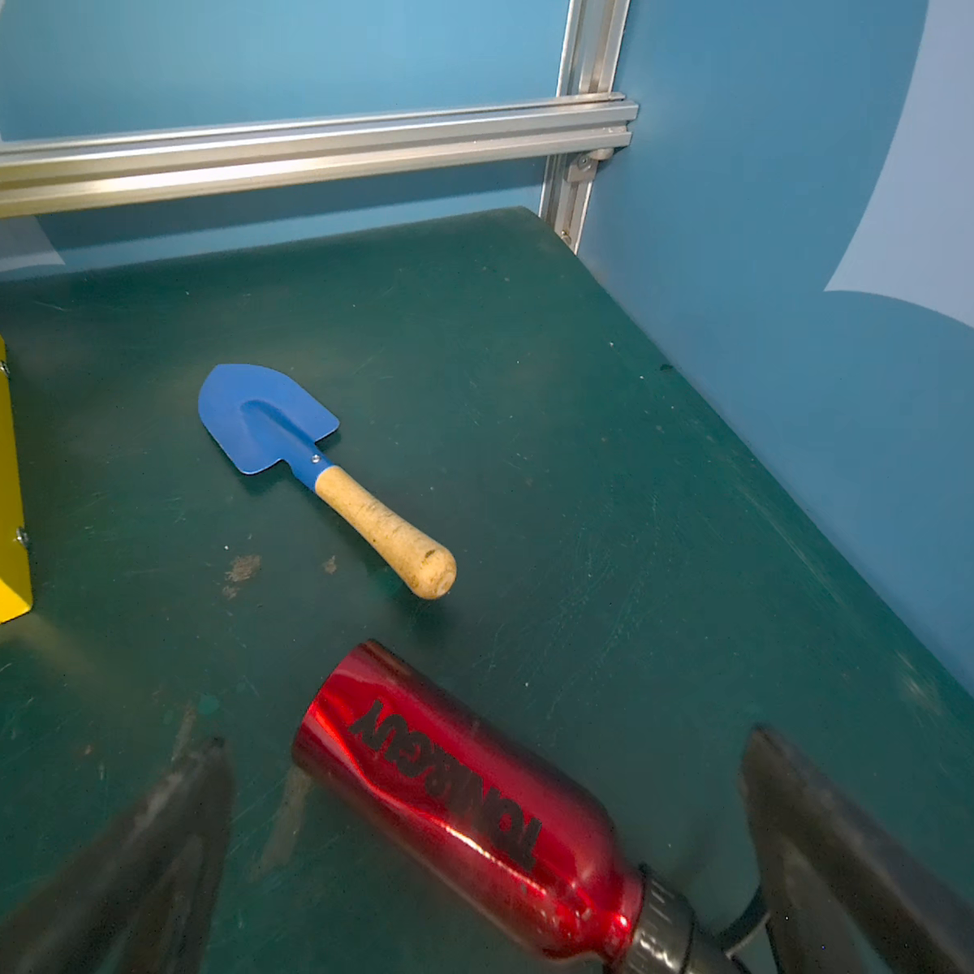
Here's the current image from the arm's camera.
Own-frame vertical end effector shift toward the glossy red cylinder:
Down
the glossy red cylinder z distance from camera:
17.0 centimetres
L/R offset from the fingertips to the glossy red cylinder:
Right: 0.9 centimetres
